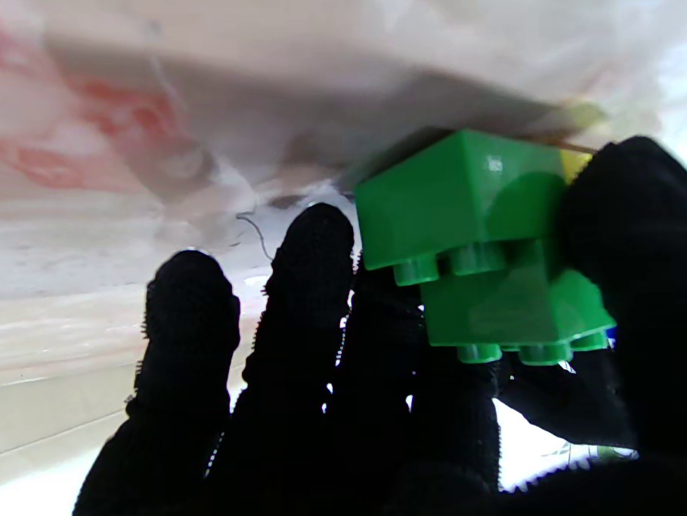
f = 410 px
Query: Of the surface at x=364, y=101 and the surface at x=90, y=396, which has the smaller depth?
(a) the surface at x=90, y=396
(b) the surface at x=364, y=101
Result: (b)
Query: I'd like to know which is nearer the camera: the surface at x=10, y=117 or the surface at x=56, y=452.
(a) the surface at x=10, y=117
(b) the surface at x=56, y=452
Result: (a)
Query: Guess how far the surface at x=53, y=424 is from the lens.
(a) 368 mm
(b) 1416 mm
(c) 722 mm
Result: (a)
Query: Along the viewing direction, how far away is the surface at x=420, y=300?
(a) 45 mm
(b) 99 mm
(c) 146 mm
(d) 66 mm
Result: (b)
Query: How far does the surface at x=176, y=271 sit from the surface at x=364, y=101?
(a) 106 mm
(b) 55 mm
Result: (b)
